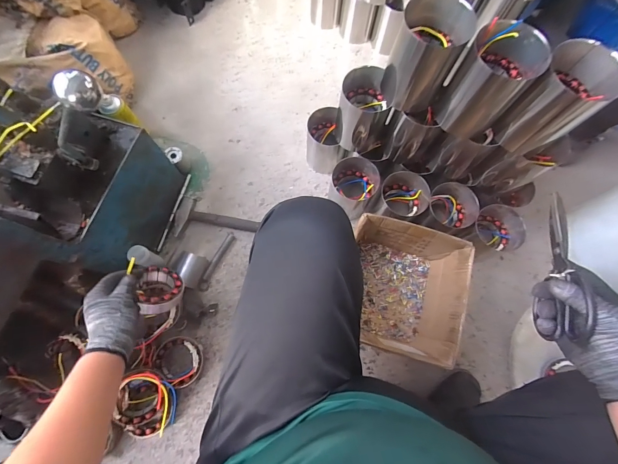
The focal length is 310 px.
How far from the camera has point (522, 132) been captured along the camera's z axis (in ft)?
2.004

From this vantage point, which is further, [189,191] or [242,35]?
[242,35]

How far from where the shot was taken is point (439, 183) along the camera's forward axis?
801mm

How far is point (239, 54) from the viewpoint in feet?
3.486

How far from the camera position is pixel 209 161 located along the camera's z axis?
37.25 inches

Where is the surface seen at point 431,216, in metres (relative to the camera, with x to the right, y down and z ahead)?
(0.312, -0.040, 0.779)

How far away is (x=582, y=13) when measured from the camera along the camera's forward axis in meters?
1.150

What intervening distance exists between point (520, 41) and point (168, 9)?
1.154 m

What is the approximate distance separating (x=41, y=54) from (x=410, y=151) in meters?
0.999

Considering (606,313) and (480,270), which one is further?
(480,270)

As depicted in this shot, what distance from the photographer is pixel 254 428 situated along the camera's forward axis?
36.5cm

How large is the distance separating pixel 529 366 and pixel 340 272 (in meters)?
0.699

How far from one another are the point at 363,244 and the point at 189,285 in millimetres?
480

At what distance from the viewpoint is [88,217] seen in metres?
0.619

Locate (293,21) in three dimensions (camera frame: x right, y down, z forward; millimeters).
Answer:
(-58, -783, 1134)

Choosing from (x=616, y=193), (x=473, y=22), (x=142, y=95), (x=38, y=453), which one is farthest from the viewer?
(x=142, y=95)

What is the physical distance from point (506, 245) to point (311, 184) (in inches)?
22.07

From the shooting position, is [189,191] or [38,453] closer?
[38,453]

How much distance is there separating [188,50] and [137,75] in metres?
0.194

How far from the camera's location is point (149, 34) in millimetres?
1074

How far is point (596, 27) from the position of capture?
1088mm

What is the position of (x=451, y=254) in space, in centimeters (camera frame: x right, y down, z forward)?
(36.9, 5.8, 79.2)

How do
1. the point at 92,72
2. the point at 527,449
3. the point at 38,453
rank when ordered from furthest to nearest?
the point at 92,72 → the point at 527,449 → the point at 38,453
